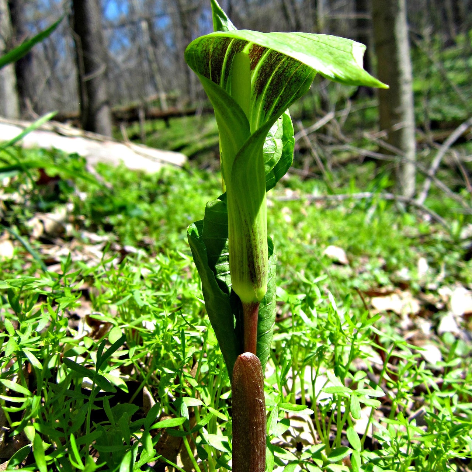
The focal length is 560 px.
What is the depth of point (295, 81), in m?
0.192
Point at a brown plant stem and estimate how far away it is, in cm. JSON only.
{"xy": [250, 326], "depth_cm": 20.5}
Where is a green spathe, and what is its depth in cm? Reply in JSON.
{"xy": [253, 112], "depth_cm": 19.9}
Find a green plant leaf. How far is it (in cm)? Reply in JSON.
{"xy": [221, 284], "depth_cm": 21.5}
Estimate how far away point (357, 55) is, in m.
0.159
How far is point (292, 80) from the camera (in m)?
0.192
